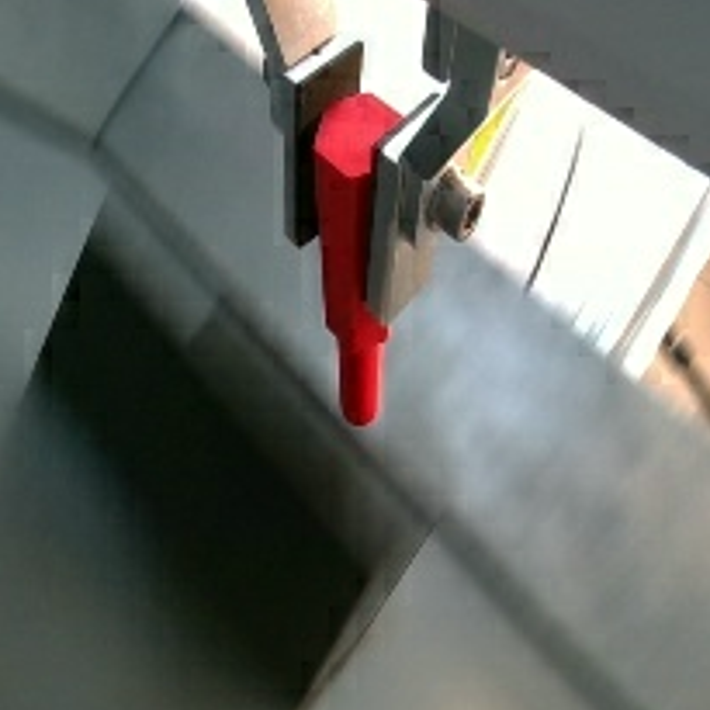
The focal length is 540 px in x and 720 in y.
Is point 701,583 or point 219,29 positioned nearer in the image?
point 701,583

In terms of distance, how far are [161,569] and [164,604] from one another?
0.010 metres

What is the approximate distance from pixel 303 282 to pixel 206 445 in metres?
0.293

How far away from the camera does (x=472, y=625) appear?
27.2cm

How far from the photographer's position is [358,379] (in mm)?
174

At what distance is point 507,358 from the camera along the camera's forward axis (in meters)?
0.428

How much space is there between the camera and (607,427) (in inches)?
16.17

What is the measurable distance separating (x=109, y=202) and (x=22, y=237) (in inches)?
6.09

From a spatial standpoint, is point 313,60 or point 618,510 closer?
point 313,60

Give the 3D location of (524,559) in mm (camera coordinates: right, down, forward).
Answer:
(108, 98, 353)

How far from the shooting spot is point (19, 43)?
0.403 meters

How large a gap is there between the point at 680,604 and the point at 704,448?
0.345ft

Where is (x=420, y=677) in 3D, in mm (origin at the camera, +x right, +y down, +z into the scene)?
(24, 89, 201)

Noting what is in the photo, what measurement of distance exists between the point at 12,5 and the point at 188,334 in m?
0.381

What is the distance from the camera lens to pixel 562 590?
346 millimetres

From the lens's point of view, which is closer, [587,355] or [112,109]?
[587,355]

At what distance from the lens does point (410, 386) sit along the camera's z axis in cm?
40.3

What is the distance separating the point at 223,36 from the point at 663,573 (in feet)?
1.799

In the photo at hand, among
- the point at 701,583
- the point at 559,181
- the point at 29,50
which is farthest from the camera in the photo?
the point at 559,181

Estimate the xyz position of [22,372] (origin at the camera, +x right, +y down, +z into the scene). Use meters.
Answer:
(-0.108, 0.004, 0.169)

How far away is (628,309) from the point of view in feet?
1.635

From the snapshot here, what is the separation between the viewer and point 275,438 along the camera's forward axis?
142 millimetres

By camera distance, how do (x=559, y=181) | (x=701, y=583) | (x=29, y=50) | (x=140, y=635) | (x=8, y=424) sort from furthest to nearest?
(x=559, y=181), (x=29, y=50), (x=701, y=583), (x=8, y=424), (x=140, y=635)
